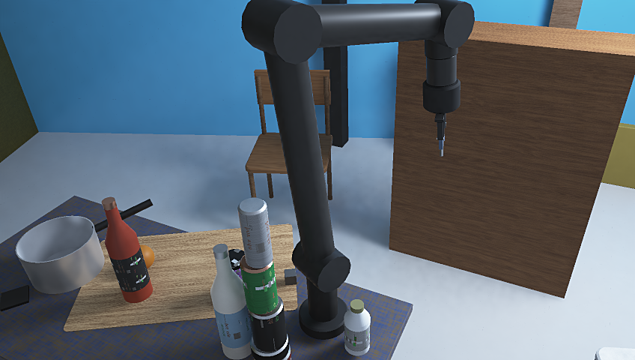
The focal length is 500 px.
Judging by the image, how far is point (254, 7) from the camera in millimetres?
797

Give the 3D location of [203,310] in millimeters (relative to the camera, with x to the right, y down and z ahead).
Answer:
(-292, 332, 1278)

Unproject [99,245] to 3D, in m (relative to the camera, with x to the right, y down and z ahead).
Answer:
(-0.619, 0.186, 1.418)

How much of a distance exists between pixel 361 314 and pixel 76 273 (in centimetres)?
78.4

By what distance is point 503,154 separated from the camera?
216.4cm

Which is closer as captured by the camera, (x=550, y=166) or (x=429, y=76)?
(x=429, y=76)

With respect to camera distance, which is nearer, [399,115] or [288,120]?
[288,120]

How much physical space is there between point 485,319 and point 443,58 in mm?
1621

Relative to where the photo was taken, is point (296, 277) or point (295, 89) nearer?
point (295, 89)

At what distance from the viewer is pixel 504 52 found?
1951 millimetres

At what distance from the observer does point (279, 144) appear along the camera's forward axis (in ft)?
9.365

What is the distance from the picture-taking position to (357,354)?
3.745ft

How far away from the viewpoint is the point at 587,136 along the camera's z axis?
6.459 feet

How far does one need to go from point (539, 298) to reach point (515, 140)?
82.6 cm

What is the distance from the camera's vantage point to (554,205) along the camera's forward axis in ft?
7.140

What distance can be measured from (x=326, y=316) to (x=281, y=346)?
14.3 cm

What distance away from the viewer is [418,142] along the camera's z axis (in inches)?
91.53
